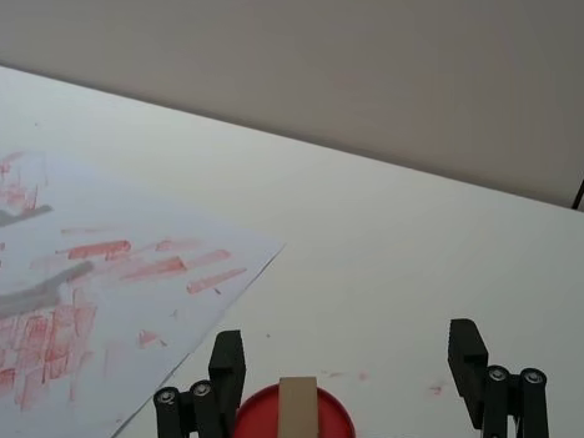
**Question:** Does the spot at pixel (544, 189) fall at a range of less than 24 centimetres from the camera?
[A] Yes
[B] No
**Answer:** B

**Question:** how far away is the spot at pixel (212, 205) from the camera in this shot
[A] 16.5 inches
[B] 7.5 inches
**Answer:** A

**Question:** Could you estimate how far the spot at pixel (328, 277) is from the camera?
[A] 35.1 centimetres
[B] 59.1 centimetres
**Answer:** A

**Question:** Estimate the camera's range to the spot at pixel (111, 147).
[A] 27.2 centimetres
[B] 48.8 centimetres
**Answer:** B

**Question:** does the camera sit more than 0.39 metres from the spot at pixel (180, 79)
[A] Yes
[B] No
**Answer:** A

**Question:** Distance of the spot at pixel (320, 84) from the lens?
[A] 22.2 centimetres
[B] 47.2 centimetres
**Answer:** B

